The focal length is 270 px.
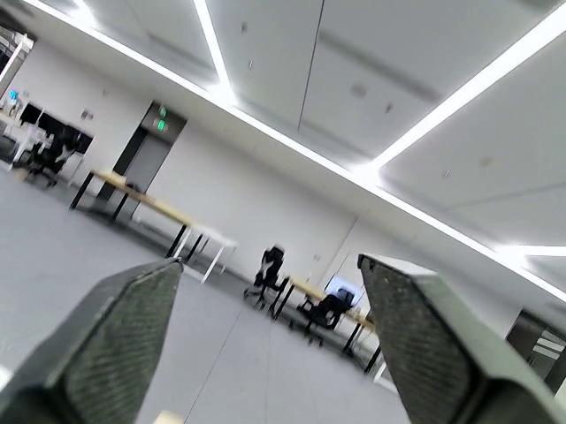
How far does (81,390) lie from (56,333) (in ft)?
0.044

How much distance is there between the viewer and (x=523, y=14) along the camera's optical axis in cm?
135.2

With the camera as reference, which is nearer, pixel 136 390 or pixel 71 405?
pixel 71 405

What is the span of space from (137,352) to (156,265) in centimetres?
2.6

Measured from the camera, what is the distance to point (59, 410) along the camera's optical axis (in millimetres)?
48

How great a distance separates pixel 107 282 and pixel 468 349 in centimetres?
8.4

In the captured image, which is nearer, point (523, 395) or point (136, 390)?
point (523, 395)

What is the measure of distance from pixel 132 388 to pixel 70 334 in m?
0.024

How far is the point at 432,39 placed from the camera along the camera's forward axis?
170.2 cm

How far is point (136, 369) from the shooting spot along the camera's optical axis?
7.1cm

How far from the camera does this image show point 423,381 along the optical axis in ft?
0.213

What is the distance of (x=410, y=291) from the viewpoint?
0.226 feet

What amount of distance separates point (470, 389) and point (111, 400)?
76 mm

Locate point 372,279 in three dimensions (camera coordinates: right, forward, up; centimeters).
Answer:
(3.2, 9.1, -1.5)

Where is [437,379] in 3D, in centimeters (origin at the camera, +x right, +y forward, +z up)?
(3.6, 6.0, -3.2)

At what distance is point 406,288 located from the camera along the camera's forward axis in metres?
0.071

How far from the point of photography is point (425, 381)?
0.064m

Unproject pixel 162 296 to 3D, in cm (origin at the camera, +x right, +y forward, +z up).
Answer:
(-3.6, 8.4, -1.9)

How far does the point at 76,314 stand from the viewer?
0.198ft
